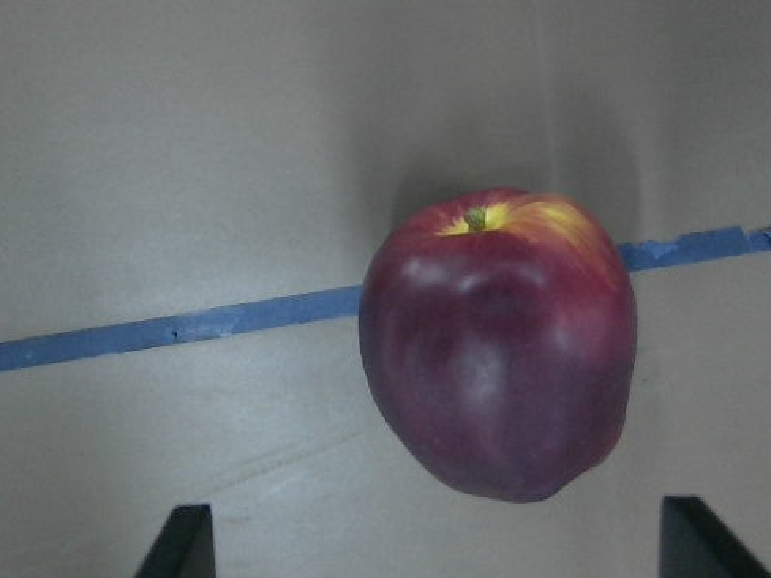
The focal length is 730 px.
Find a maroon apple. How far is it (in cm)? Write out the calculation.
Position in the image: (498, 322)
Endpoints: (475, 493), (515, 190)
Size in pixels = sqrt((515 - 475)^2 + (493 - 190)^2) = 306 px
Physical size ≈ 8.2 cm
Depth = focal length * physical size / size in pixels = 730 * 8.2 / 306 = 19.6 cm
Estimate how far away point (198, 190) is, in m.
0.237
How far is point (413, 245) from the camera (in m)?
0.191
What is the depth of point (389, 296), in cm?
19.0
